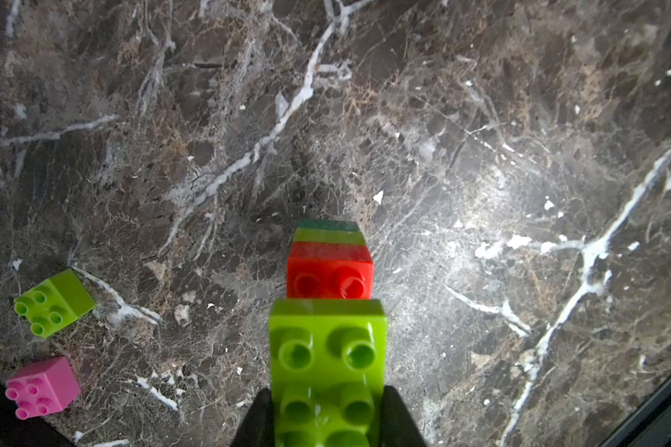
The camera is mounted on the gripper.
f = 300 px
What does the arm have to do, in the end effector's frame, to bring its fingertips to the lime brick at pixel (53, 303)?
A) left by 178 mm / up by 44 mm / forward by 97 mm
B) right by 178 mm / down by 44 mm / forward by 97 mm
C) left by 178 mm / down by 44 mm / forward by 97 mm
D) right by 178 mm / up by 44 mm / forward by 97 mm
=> C)
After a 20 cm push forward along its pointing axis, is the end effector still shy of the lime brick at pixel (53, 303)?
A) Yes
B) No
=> B)
